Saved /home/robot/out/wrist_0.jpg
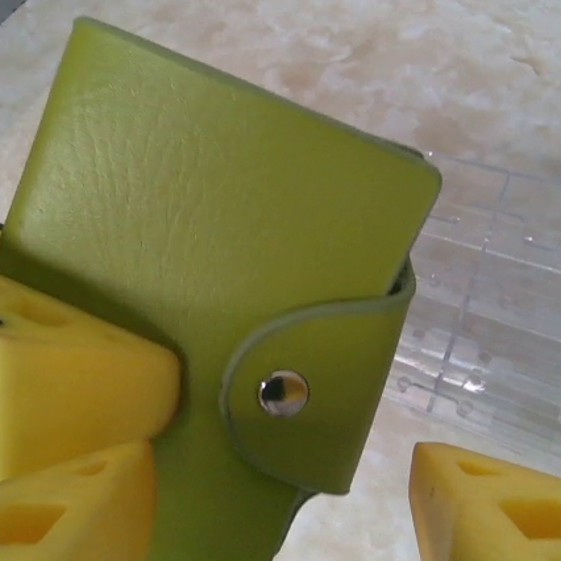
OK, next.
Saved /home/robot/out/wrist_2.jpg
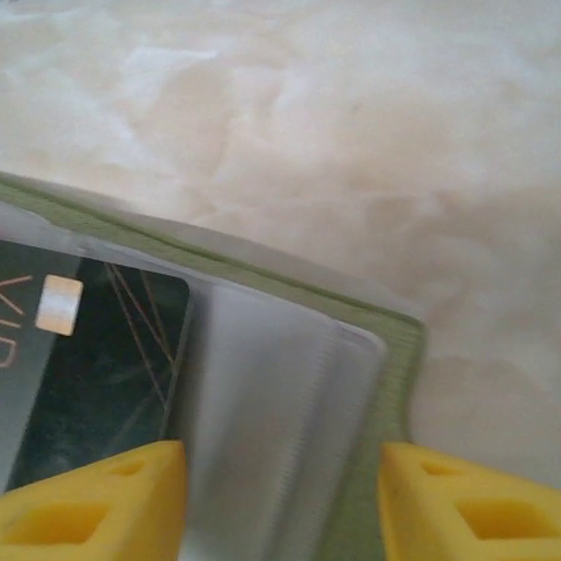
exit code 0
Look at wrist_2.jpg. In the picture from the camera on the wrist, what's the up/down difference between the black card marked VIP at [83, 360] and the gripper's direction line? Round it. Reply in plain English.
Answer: Seen from the wrist camera, the black card marked VIP at [83, 360] sits off the gripper axis vertically, at 1 centimetre up.
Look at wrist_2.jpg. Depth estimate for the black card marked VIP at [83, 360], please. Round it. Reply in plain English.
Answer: The black card marked VIP at [83, 360] appears at a camera distance of 10 centimetres.
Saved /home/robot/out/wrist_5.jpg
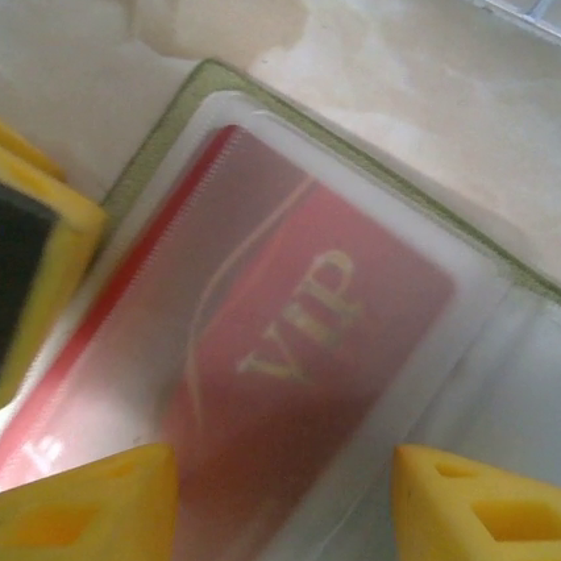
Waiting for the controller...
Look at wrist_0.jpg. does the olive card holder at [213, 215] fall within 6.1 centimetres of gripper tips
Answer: Yes.
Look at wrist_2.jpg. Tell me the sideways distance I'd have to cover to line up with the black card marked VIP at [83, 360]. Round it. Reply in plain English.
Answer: With respect to the gripper tips, the lateral displacement of the black card marked VIP at [83, 360] is 4 centimetres left.
